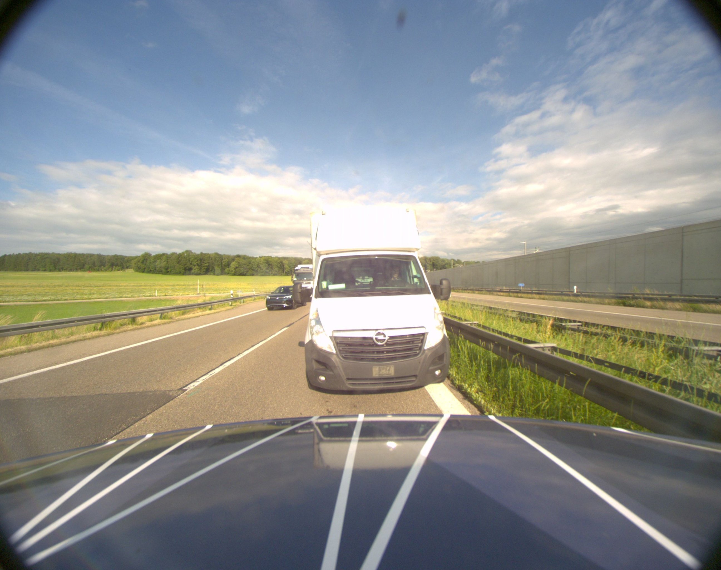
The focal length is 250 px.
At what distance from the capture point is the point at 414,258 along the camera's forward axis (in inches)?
177

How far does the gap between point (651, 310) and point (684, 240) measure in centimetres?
899

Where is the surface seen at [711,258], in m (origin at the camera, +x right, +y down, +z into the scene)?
(24.31, -2.02, 17.61)

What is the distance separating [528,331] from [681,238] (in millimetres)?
24947

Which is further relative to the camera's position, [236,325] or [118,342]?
[236,325]

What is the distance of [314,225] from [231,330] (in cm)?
719

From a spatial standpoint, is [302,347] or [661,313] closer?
[302,347]

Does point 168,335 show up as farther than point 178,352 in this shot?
Yes

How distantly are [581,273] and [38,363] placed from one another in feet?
128

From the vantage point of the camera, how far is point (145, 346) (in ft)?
25.7

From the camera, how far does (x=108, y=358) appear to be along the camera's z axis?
6585 mm

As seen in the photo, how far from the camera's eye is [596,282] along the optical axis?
26.1m

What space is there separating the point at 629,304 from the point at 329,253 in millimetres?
22897

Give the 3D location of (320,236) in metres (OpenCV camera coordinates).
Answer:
(-0.74, -0.89, 4.46)

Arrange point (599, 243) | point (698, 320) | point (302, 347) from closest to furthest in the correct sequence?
point (302, 347), point (698, 320), point (599, 243)

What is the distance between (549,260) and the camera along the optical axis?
32448 millimetres

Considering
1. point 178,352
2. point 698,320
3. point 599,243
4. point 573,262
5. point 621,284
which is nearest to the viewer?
point 178,352

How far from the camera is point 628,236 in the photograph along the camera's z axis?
23.1m

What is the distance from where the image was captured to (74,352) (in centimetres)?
733

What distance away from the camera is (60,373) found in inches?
216

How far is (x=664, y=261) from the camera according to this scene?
66.7 feet

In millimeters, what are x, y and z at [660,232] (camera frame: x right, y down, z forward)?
(24261, -4517, 20575)

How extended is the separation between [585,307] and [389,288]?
735 inches
